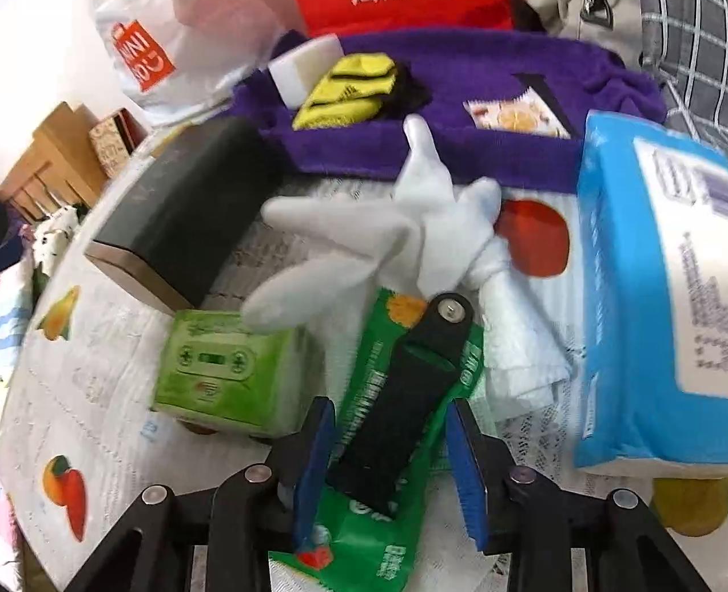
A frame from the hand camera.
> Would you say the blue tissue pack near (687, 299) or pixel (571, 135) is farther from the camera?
pixel (571, 135)
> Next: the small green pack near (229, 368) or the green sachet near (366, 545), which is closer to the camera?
green sachet
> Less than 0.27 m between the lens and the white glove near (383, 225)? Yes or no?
yes
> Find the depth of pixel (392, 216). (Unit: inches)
5.9
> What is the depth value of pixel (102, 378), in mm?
197
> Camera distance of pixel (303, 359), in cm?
14.7
